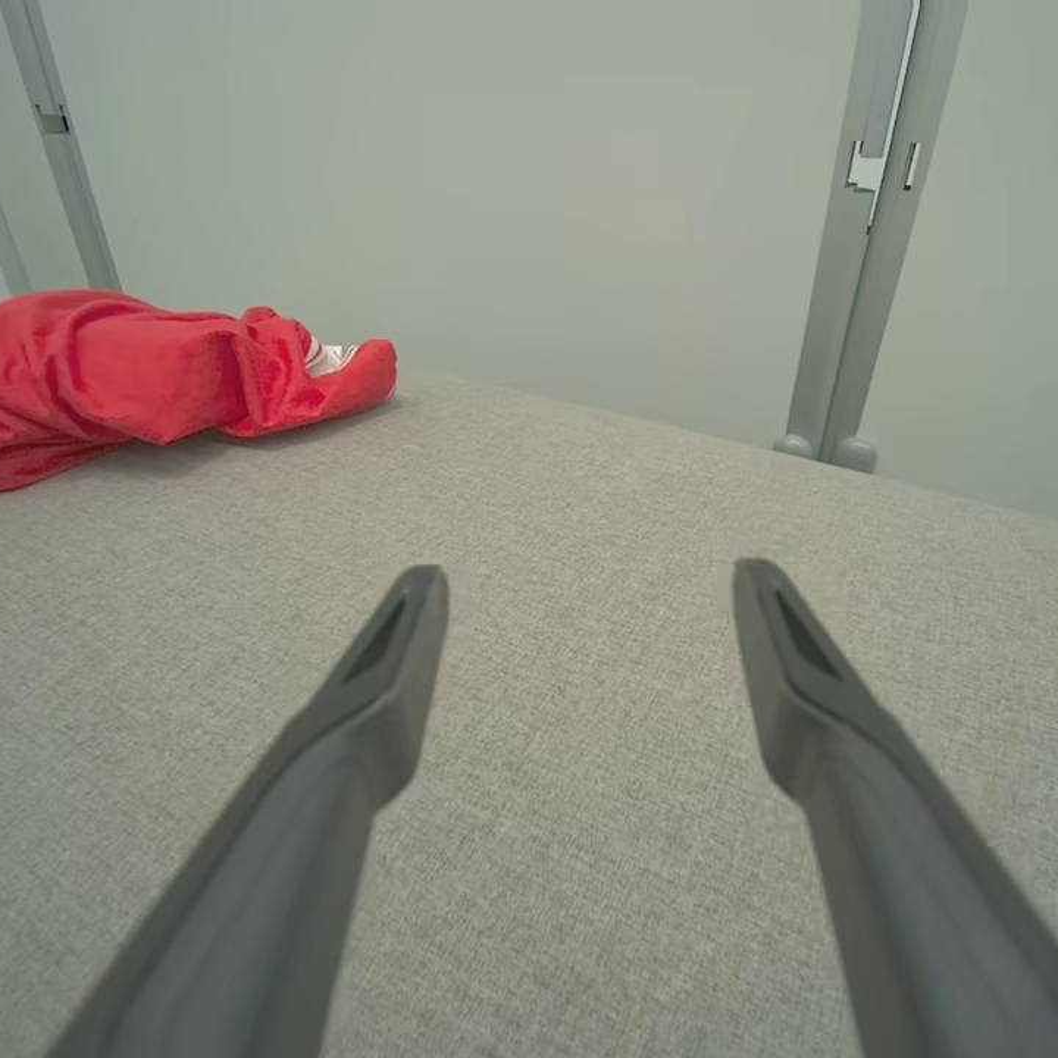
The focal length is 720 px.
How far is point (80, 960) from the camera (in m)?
0.18
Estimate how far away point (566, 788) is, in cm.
21.2
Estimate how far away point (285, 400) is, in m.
0.39
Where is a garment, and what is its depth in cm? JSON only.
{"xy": [50, 390], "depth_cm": 34.7}
